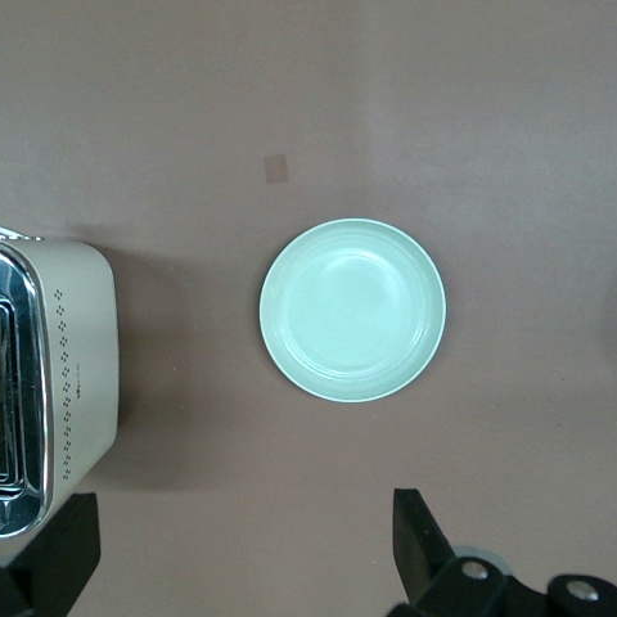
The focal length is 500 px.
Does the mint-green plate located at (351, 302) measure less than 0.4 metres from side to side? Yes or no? yes
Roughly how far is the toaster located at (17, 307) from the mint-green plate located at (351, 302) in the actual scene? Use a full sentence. The distance separating the toaster located at (17, 307) and the mint-green plate located at (351, 302) is roughly 32.7 centimetres.
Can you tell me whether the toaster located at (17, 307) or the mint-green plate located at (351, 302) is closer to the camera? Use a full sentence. Looking at the toaster located at (17, 307) and the mint-green plate located at (351, 302), the camera sits closer to the toaster.
